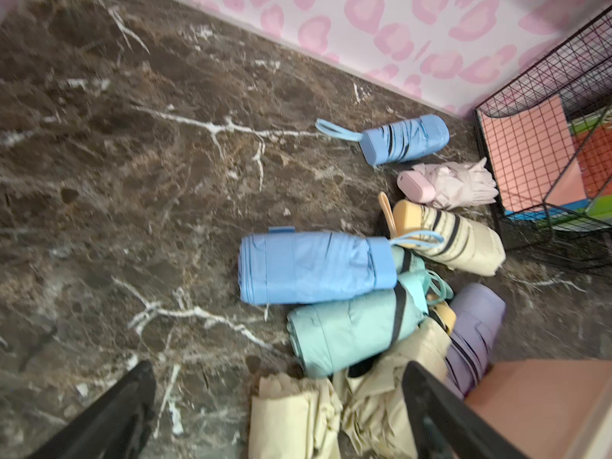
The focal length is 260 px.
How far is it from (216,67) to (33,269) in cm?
32.3

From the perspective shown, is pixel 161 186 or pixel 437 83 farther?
pixel 437 83

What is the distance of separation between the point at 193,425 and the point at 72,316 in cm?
14.5

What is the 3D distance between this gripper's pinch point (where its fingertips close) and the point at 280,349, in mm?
199

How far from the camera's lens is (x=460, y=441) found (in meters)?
0.072

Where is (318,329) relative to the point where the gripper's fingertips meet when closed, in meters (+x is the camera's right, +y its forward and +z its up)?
(0.022, 0.164, -0.043)

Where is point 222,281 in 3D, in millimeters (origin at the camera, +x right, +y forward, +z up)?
(-94, 276, -54)

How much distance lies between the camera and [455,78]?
0.525 meters

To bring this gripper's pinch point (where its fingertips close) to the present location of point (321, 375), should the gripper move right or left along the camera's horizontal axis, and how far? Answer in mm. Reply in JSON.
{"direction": "right", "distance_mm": 25}

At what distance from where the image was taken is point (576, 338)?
1.624 feet

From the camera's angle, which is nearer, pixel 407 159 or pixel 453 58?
pixel 407 159

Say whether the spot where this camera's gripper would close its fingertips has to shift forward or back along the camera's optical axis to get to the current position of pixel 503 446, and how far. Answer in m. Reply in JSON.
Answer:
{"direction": "back", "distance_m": 0.030}

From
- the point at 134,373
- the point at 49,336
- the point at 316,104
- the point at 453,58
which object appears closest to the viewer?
the point at 134,373

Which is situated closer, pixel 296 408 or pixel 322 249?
pixel 296 408

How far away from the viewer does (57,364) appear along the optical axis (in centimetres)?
19.8

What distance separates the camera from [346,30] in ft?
1.455

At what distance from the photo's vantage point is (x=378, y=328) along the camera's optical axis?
273mm

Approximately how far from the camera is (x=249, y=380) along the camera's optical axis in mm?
257

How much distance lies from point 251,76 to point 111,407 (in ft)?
1.368

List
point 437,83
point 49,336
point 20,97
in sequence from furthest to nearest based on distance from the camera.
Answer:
1. point 437,83
2. point 20,97
3. point 49,336

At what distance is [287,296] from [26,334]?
0.229 meters

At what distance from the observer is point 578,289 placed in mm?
546

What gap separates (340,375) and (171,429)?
168 mm

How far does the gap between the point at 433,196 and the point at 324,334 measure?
0.244 m

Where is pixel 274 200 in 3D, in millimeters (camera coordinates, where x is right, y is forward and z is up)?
(-43, 335, 35)

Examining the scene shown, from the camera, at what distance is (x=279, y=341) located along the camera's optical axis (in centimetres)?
28.1

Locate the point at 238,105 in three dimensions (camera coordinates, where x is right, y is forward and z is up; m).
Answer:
(-0.099, 0.358, 0.166)
